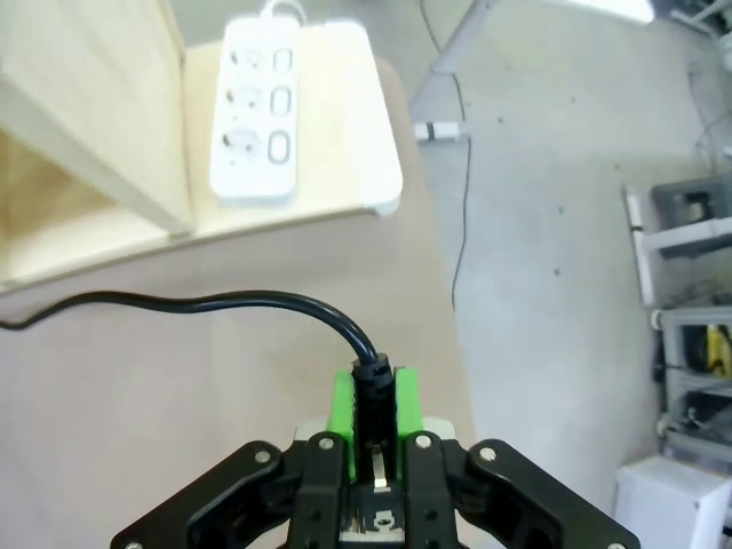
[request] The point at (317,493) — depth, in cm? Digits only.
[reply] 8.4
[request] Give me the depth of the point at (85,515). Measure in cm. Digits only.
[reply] 34.0
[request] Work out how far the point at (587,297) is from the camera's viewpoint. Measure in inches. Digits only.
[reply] 57.6
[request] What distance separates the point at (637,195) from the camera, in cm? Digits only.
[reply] 154.7
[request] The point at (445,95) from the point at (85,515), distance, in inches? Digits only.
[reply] 61.8
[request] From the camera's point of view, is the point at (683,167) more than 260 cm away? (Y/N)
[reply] N
